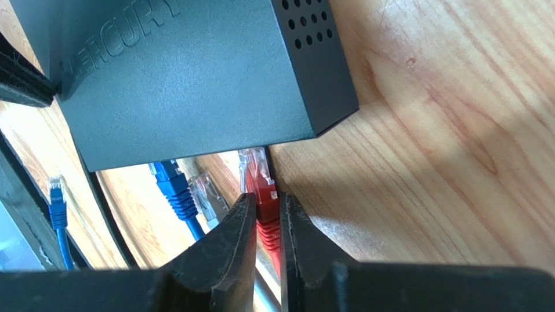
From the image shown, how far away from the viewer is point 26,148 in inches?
13.49

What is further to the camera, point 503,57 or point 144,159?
point 144,159

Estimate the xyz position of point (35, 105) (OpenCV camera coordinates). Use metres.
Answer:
(-0.126, -0.026, 0.189)

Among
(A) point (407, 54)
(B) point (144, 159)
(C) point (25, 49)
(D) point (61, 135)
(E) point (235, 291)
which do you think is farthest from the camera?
(D) point (61, 135)

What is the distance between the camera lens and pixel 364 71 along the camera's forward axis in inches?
4.35

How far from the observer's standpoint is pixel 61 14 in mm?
155

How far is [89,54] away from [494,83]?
14.7 cm

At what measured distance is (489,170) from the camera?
0.327 feet

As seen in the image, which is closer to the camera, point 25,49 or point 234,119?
point 234,119

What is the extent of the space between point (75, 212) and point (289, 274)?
0.311 m

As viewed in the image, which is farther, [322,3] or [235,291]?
[322,3]

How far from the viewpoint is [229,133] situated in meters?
0.117

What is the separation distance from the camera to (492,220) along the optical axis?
4.11 inches

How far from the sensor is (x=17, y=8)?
0.179 m

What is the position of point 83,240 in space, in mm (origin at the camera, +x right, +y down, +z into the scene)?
(-182, 80, 344)

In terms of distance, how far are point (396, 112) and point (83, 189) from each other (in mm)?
267

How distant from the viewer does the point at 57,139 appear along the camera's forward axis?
0.937 ft

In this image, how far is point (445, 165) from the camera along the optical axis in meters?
0.107

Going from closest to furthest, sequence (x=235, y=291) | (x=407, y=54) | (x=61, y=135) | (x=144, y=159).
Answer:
(x=235, y=291) < (x=407, y=54) < (x=144, y=159) < (x=61, y=135)

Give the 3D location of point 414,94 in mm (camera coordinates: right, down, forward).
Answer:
(38, -17, 104)

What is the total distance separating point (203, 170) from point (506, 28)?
135 mm

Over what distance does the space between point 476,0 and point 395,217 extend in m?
0.067

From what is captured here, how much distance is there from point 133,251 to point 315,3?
9.55 inches
